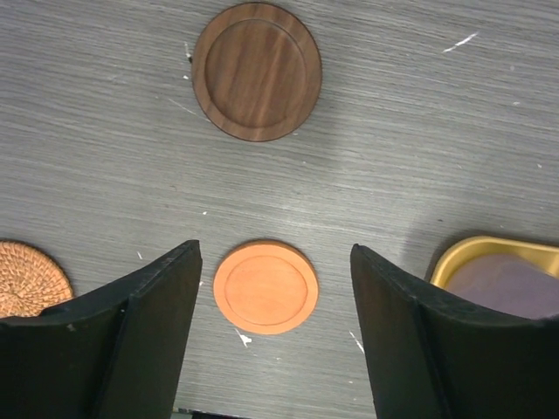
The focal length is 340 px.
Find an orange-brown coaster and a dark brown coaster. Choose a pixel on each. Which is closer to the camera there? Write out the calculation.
Orange-brown coaster: pixel (265, 283), depth ~ 28.8 cm
Dark brown coaster: pixel (257, 67), depth ~ 23.2 cm
Comparison: 23.2 < 28.8
Answer: dark brown coaster
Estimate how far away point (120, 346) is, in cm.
7.4
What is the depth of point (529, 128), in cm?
25.0
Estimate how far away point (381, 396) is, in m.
0.10
